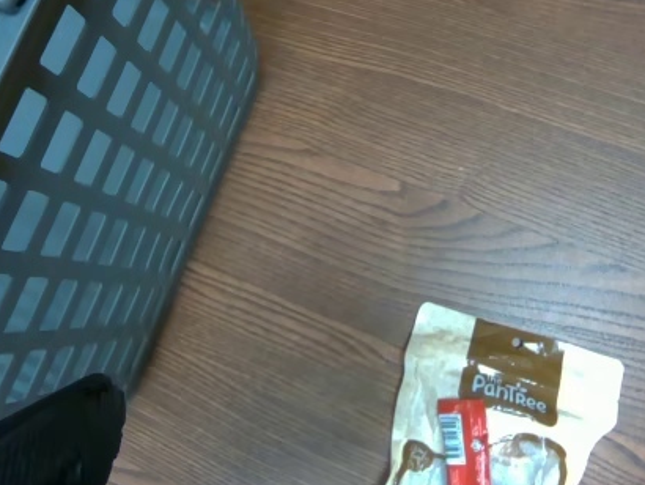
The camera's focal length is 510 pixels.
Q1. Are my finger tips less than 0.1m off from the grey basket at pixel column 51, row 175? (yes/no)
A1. No.

